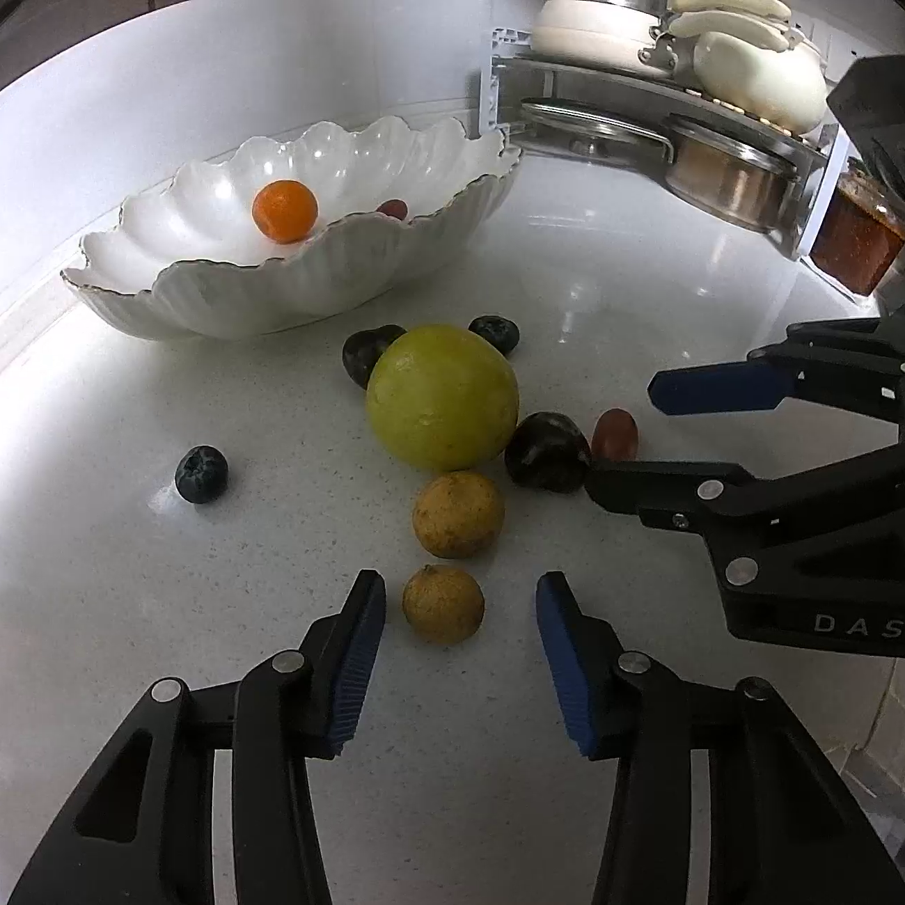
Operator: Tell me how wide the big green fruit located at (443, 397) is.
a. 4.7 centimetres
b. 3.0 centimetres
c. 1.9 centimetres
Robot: a
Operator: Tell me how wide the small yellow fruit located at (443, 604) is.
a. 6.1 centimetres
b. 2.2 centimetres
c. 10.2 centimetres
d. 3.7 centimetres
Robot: b
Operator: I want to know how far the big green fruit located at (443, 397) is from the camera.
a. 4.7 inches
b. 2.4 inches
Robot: a
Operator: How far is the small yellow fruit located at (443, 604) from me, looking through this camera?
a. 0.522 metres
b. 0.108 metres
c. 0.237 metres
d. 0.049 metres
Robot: b
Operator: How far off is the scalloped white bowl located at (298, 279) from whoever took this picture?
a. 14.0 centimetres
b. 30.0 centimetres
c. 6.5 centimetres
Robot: a
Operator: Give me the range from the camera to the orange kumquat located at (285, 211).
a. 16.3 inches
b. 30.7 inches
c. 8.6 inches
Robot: c
